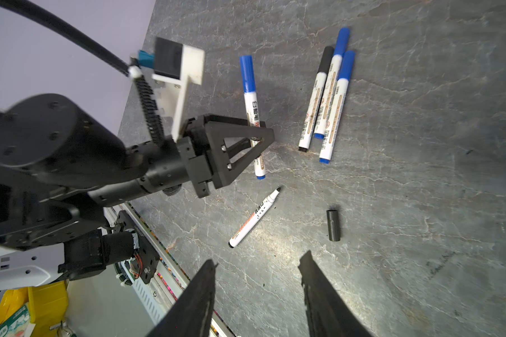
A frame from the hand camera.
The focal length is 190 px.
The gap between the jaw tips and the pen at (x=327, y=52) is about 267 mm.
The black cylindrical cap at (x=333, y=225) lies to the gripper's right.
The forward offset of the black cylindrical cap at (x=333, y=225) from the gripper's fingertips along the tool axis is 111 mm.
